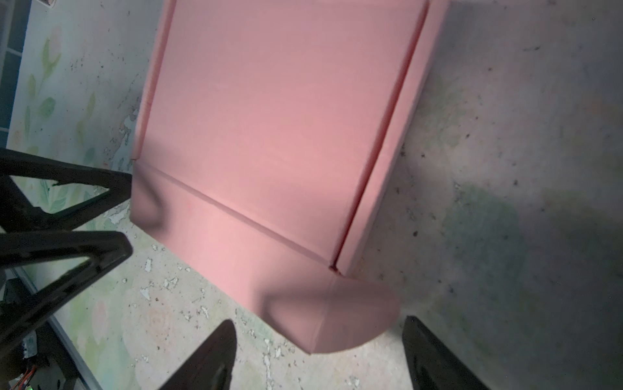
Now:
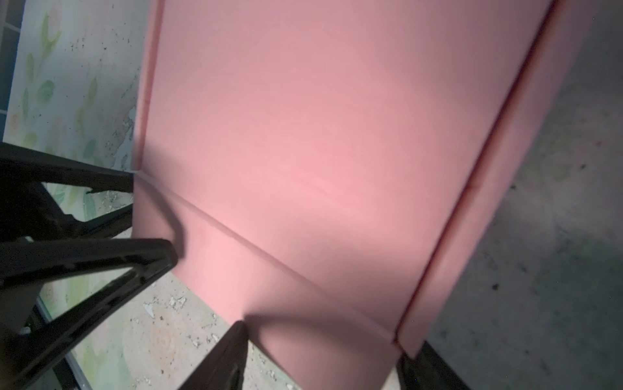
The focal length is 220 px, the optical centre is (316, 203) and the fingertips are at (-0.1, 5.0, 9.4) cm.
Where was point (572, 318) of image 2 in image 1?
[467, 249]
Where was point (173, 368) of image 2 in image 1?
[168, 343]
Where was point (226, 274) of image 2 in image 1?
[207, 236]
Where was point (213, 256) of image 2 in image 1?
[197, 224]
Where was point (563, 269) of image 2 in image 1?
[459, 214]
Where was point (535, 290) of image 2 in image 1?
[442, 232]
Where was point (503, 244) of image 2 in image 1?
[418, 200]
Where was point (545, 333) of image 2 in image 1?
[451, 264]
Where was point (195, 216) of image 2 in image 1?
[183, 191]
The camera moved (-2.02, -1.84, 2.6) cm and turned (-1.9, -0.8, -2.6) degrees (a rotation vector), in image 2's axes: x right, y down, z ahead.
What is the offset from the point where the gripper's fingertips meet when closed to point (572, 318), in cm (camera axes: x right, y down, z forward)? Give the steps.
Same point in image 1: (467, 249)
Lens distortion: small
With the camera's turn undone = (467, 249) rotated by (1.9, 0.8, 2.6) degrees = (468, 249)
Shift in x = 468 − 572 = -104 px
Pixels from centre = 468 − 316 = 152 px
Depth = (focal length × move right − pixels from centre × move ahead) / shift = (220 × (-2.02) − 152 × 2.6) / (-104) = (-444.4 − 395.2) / (-104) = -839.6 / (-104) = 8.1 cm
Right of the camera ≈ 9.4 cm
Down from the camera ≈ 3.9 cm
Offset = (right, down, depth) − fingertips = (9.4, 3.9, 8.1) − (-0.1, 5.0, 9.4) = (9.5, -1.1, -1.3) cm
Between the fingers? no
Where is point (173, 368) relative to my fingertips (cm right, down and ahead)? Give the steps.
Same point in image 1: (168, 343)
Lens distortion: small
With the camera's turn undone = (168, 343) rotated by (1.9, 0.8, 2.6) degrees = (169, 325)
Shift in y = 325 − 368 = -43 px
Pixels from centre = 325 − 203 = 122 px
Depth = (focal length × move down − pixels from centre × move ahead) / shift = (220 × (-1.84) − 122 × 2.6) / (-43) = (-404.8 − 317.2) / (-43) = -722 / (-43) = 16.8 cm
Right of the camera ≈ -11.0 cm
Down from the camera ≈ 11.8 cm
Offset = (right, down, depth) − fingertips = (-11.0, 11.8, 16.8) − (-0.1, 5.0, 9.4) = (-10.9, 6.8, 7.4) cm
Between the fingers? no
